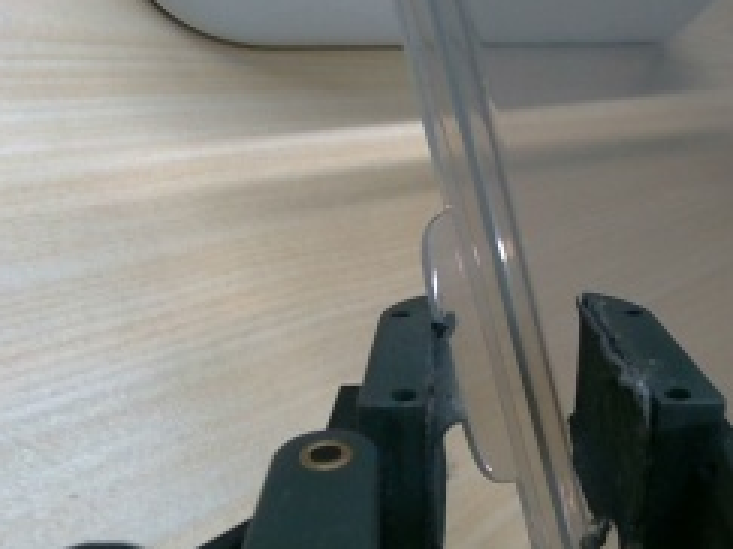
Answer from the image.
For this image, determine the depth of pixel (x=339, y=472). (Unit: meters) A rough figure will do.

0.07

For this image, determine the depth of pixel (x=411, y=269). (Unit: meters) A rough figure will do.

0.18

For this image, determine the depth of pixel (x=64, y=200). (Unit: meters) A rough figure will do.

0.15

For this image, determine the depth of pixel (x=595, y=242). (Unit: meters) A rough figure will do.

0.16

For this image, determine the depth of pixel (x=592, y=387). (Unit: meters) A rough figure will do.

0.09

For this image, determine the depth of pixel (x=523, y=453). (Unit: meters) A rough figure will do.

0.09

